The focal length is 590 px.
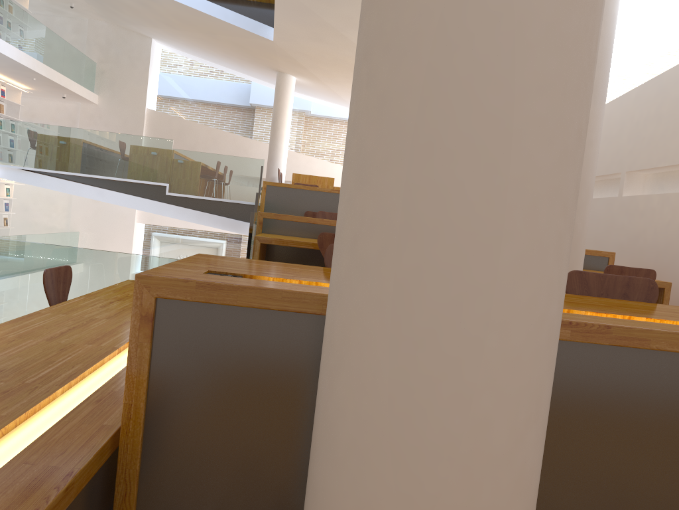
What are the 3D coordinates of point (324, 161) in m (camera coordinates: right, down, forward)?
(-0.38, -2.37, 14.82)

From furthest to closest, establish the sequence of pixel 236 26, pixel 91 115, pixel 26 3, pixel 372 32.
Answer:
pixel 91 115 > pixel 26 3 > pixel 236 26 > pixel 372 32

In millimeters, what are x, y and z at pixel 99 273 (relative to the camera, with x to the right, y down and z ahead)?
(-1636, 129, 4013)

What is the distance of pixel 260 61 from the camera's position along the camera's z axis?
12.4m

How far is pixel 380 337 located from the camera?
3.08ft

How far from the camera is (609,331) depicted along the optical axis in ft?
4.53

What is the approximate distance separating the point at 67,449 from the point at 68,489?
0.16 metres

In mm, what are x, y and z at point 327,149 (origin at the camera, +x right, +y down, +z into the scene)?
(-314, -2689, 15047)

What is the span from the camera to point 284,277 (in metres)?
1.58

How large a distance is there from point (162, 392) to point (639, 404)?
112cm

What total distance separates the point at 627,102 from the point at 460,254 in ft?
21.0

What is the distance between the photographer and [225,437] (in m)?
1.36

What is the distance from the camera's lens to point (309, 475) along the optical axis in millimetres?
1087

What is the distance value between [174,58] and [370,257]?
49.8ft

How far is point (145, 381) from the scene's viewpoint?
4.36 feet

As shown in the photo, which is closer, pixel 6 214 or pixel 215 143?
pixel 6 214

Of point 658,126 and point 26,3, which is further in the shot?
point 26,3

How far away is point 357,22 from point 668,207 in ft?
15.2

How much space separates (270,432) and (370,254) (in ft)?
2.03

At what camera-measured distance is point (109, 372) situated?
6.25 feet

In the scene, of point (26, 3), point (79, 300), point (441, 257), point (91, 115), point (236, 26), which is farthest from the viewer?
point (91, 115)

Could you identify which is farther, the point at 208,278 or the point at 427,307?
the point at 208,278

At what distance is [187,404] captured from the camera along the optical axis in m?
1.35
